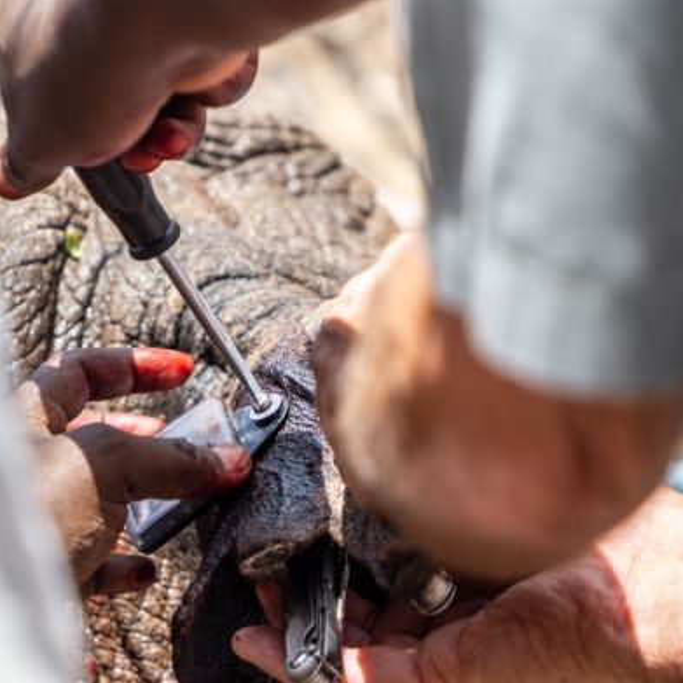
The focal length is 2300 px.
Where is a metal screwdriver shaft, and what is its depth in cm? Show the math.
Pixel: (213, 329)
Opposite edges: (163, 252), (266, 407)
Size in pixels = √((266 − 163)² + (407 − 252)²) = 186 px
Actual size ≈ 8.0 cm
Distance from the camera = focal length × actual size ÷ size in pixels = 2300 × 8.0 ÷ 186 = 98.9 cm
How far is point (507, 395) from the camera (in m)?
0.657
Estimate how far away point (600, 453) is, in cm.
66.1
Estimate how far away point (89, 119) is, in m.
0.822
